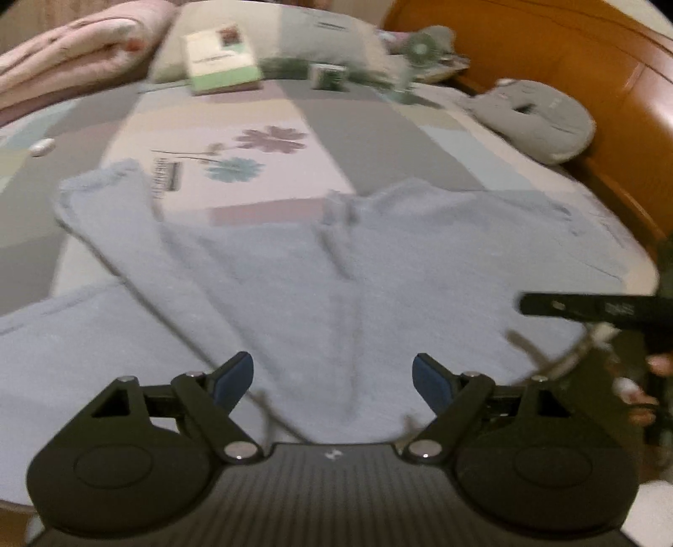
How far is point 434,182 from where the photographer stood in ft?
1.417

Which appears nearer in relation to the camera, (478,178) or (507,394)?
(507,394)

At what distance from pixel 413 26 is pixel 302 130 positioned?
4.302ft

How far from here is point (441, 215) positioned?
363mm

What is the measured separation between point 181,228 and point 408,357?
0.824 ft

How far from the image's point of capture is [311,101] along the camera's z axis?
0.594 meters

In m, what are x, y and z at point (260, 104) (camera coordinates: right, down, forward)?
(-0.147, -0.365, 0.551)

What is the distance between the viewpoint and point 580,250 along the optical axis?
378 mm

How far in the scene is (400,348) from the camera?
243mm

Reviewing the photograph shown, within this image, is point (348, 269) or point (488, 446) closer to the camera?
point (488, 446)

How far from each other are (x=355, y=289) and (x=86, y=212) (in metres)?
0.332

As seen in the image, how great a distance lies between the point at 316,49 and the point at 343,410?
2.779ft

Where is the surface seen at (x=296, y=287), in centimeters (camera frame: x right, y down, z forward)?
(-3.1, 0.3, 26.6)

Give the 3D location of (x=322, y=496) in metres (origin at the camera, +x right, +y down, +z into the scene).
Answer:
(-0.002, 0.037, 0.046)

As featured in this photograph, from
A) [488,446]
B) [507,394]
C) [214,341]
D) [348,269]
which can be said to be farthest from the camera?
[348,269]

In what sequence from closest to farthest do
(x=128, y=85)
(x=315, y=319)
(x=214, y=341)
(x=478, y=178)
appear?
(x=214, y=341)
(x=315, y=319)
(x=478, y=178)
(x=128, y=85)

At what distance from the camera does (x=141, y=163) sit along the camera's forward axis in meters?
0.364

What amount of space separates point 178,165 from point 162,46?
63.8 cm

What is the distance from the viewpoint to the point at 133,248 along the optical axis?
266 millimetres

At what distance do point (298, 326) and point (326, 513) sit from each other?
7.96 inches

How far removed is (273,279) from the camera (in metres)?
0.268

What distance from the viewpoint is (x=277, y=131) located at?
46.8 cm

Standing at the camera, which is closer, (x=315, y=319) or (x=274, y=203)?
(x=315, y=319)
